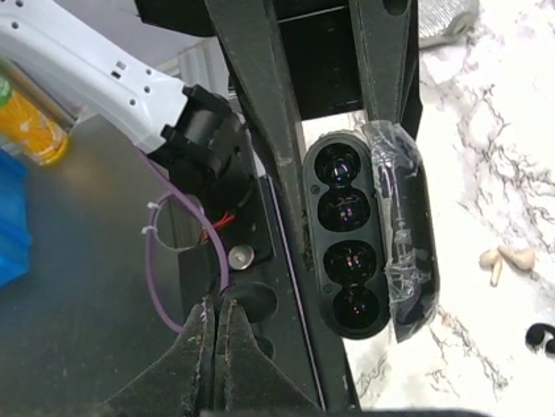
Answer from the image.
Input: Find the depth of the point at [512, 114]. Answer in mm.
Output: 531 millimeters
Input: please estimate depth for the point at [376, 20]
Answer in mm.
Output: 167 millimeters
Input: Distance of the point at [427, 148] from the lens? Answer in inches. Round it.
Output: 22 inches
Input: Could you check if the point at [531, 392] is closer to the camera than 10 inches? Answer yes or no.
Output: No
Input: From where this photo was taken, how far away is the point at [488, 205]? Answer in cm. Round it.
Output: 49 centimeters
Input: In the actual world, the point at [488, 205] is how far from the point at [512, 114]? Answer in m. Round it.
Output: 0.10 meters
